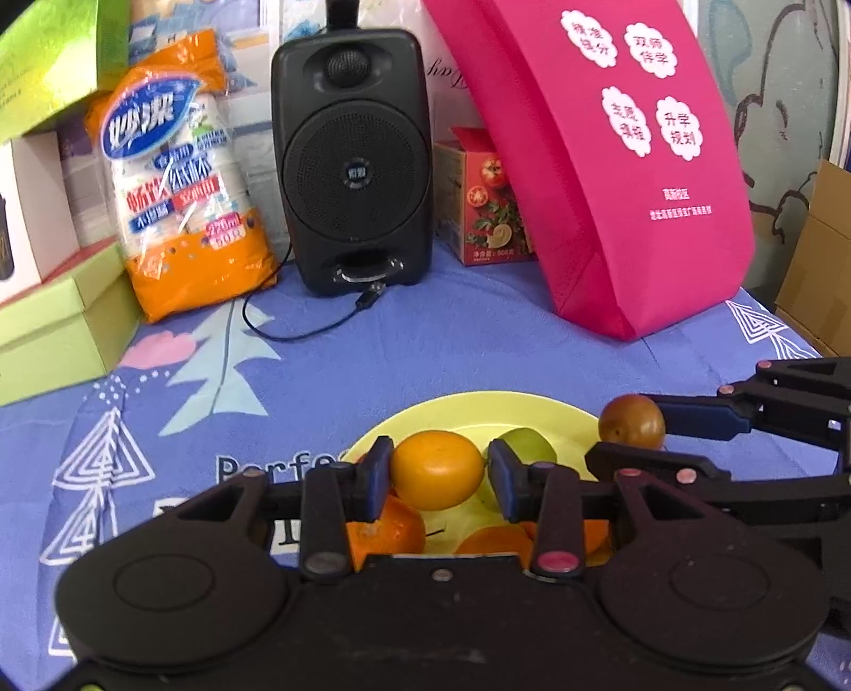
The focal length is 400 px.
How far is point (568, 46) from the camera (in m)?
0.262
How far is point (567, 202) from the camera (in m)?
0.268
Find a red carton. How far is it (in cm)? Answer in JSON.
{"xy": [486, 207], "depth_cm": 35.2}
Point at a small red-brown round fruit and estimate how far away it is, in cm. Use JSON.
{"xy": [632, 428], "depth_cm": 14.5}
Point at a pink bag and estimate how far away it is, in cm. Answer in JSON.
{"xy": [628, 175], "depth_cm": 28.1}
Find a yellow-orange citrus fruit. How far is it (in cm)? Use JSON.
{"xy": [437, 468], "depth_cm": 13.0}
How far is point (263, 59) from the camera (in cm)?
29.2
